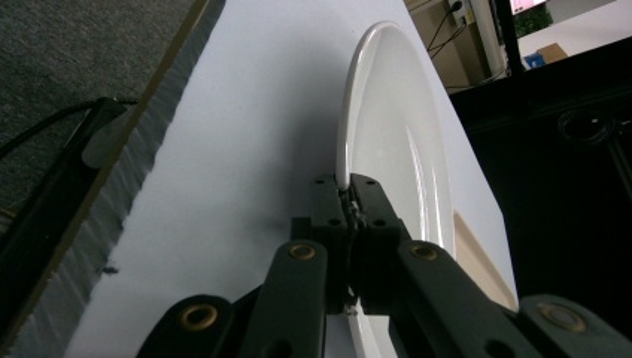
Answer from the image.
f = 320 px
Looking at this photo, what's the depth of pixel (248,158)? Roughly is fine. Around 12 centimetres.
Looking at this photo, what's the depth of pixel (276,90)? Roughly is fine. Around 14 centimetres.
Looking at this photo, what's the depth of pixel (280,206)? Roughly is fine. Around 12 centimetres.
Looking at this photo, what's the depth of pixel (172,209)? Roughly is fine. Around 9 centimetres.
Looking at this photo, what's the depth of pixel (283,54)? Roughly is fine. Around 15 centimetres.
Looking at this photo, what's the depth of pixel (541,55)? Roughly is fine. Around 129 centimetres.
